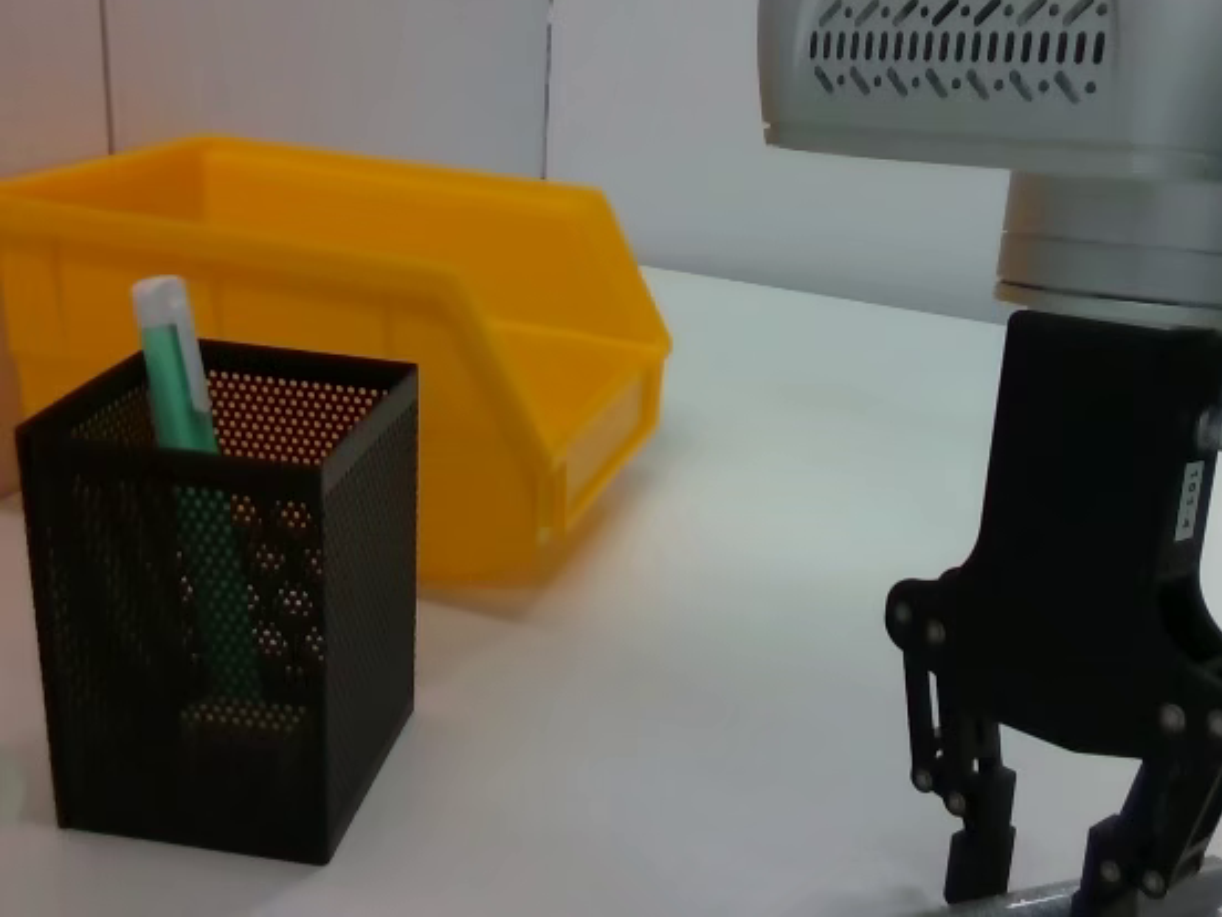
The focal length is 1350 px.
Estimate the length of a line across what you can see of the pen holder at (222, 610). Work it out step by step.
Physical size ≈ 13.3 cm
Opposite edges: (216, 342), (216, 849)
Apparent size = 849 - 342 = 507 px
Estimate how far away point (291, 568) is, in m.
0.311
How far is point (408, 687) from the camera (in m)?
0.395
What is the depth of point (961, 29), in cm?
23.8
